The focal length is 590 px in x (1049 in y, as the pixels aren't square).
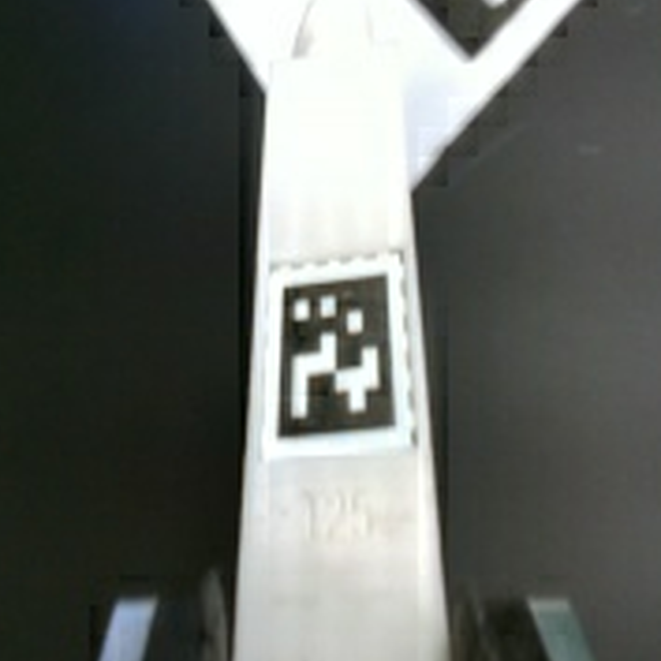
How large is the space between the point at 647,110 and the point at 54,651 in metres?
0.18

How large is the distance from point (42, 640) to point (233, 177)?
94 millimetres

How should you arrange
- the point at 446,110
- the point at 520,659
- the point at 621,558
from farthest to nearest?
1. the point at 446,110
2. the point at 621,558
3. the point at 520,659

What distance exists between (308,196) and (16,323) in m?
0.12

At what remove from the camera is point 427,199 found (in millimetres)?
176

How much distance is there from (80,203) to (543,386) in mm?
149

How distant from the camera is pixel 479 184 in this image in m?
0.17

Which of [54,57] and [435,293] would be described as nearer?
[435,293]

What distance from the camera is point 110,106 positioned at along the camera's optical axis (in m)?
0.21

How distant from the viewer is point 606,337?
0.15 metres

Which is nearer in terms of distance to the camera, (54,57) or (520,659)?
(520,659)

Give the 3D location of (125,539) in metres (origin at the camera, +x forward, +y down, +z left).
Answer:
(0.152, 0.031, 0.054)

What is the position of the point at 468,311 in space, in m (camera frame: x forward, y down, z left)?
(0.161, -0.003, -0.037)

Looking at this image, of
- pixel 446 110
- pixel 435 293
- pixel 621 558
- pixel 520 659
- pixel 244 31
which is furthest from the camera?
pixel 244 31

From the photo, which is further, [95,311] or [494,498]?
[95,311]

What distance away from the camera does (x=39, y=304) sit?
0.602 feet

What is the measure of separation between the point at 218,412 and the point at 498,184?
8.8 centimetres

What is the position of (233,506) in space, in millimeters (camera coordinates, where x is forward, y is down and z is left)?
(151, 25, 25)

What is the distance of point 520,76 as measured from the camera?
0.615ft

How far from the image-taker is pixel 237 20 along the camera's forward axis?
218 millimetres

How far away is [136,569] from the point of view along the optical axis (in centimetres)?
14.9

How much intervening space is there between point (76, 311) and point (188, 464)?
0.173 ft

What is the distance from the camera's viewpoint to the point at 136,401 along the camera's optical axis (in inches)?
6.53
